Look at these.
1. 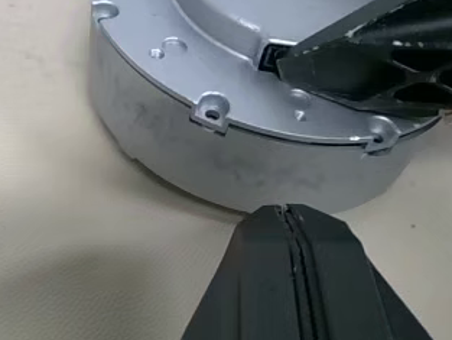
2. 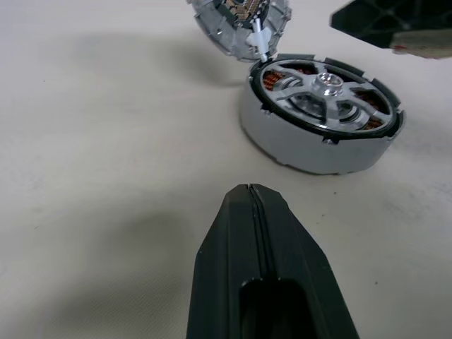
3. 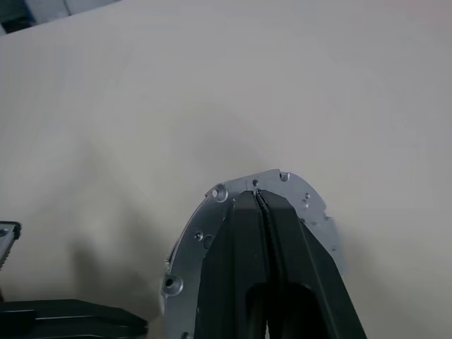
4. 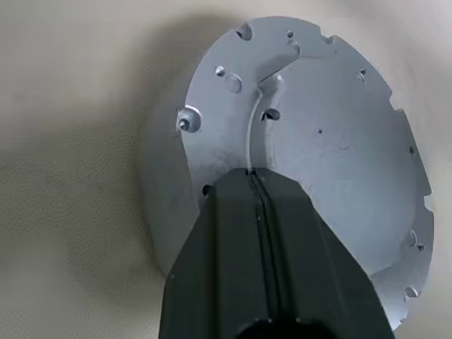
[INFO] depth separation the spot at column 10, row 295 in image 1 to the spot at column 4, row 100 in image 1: 3.1cm
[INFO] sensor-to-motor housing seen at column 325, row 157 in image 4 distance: 12.0cm
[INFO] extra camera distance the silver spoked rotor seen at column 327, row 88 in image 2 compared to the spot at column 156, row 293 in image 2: 6.3cm
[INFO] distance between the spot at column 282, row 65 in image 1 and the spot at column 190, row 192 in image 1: 4.1cm
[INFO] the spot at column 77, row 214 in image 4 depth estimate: 11.0cm
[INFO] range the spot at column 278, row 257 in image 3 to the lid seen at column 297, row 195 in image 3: 6.0cm
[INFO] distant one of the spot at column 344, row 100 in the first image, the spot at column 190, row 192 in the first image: the spot at column 190, row 192 in the first image
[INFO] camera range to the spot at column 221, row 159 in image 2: 15.5cm
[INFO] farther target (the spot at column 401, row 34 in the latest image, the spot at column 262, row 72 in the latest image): the spot at column 401, row 34 in the latest image
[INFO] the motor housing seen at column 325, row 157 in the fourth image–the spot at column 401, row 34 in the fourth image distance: 12.9cm
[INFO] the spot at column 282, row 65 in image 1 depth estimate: 11.2cm
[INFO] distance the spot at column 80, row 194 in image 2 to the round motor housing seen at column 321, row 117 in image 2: 12.6cm
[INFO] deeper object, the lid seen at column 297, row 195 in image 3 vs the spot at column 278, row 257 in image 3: the lid seen at column 297, row 195 in image 3
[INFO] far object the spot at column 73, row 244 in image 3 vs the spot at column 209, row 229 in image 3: the spot at column 73, row 244 in image 3
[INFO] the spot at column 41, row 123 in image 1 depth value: 14.1cm
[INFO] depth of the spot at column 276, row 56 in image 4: 12.2cm
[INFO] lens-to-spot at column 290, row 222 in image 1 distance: 8.8cm
